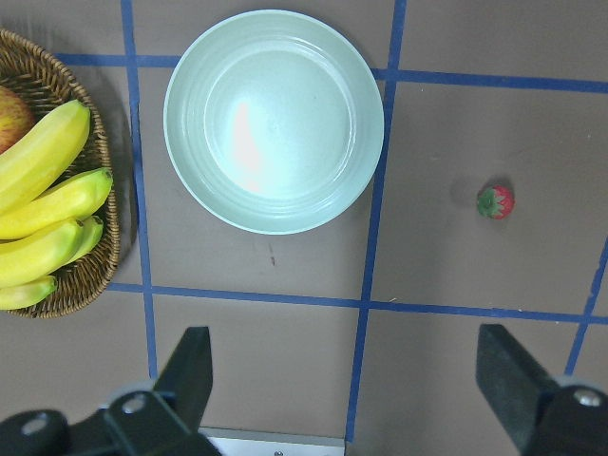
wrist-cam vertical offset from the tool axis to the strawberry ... up: 0.9cm
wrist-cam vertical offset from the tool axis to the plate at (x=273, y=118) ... up: 8.4cm
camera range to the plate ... 41.0cm
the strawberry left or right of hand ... right
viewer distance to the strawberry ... 40.7cm
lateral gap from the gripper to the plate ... left: 5.3cm
